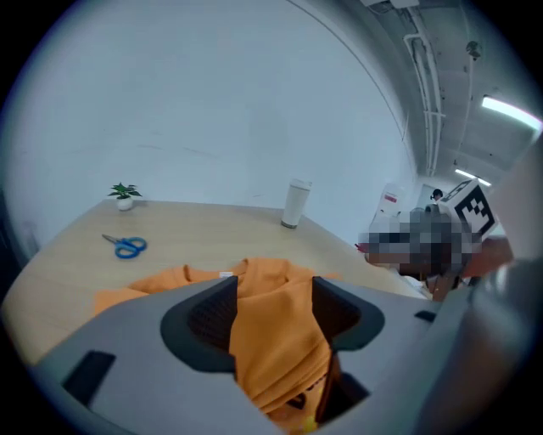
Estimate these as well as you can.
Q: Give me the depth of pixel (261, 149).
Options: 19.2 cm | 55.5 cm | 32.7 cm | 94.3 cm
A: 55.5 cm
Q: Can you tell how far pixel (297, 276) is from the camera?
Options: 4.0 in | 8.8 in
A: 8.8 in
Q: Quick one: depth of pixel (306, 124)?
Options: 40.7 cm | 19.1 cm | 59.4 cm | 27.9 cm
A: 59.4 cm
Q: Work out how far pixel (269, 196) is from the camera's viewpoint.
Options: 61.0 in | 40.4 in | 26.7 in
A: 26.7 in
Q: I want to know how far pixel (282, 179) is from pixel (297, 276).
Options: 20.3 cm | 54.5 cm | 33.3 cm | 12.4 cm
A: 54.5 cm
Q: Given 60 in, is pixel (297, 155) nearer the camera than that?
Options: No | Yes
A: Yes
